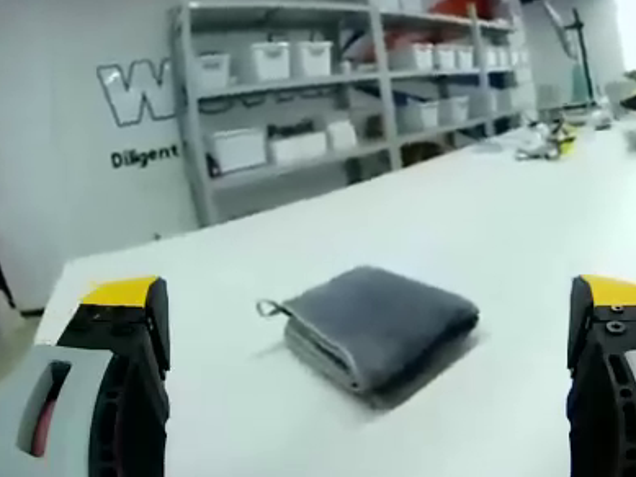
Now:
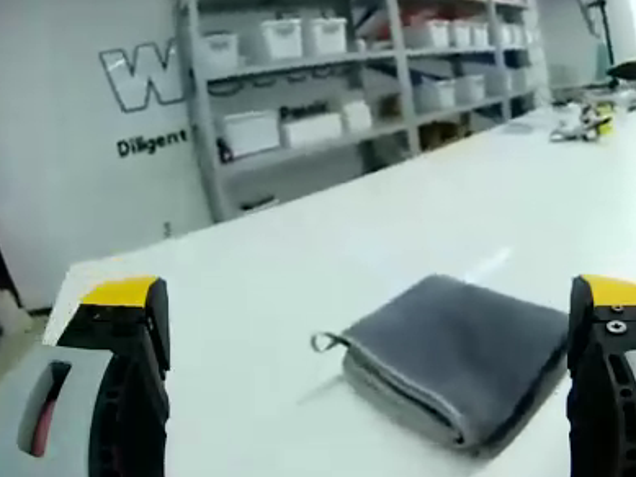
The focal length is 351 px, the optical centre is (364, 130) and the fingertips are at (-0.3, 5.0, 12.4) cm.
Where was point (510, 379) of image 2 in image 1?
[407, 343]
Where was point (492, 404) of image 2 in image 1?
[386, 359]
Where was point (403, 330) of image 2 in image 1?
[331, 301]
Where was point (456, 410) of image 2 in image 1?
[353, 358]
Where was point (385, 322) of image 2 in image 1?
[319, 295]
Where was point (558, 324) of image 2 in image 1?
[454, 302]
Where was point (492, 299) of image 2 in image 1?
[407, 282]
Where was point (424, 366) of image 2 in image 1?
[340, 327]
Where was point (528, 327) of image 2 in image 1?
[428, 303]
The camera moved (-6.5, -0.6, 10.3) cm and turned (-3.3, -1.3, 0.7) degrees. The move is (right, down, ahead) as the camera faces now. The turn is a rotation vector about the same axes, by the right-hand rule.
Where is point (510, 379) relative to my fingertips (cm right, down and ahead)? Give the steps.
In image 1: (407, 343)
Lens distortion: too large to triangulate
Depth by eye ≈ 20.3 cm
Right of the camera ≈ 11.4 cm
Down from the camera ≈ 19.4 cm
Offset = (right, down, depth) - fingertips = (11.4, 19.4, 20.3) - (-0.3, 5.0, 12.4) = (11.7, 14.4, 7.9) cm
Is that point where the fingertips would close? no
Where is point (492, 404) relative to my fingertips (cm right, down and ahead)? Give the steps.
In image 1: (386, 359)
Lens distortion: too large to triangulate
Depth by eye ≈ 18.5 cm
Right of the camera ≈ 9.5 cm
Down from the camera ≈ 20.2 cm
Offset = (right, down, depth) - fingertips = (9.5, 20.2, 18.5) - (-0.3, 5.0, 12.4) = (9.8, 15.2, 6.1) cm
Is that point where the fingertips would close? no
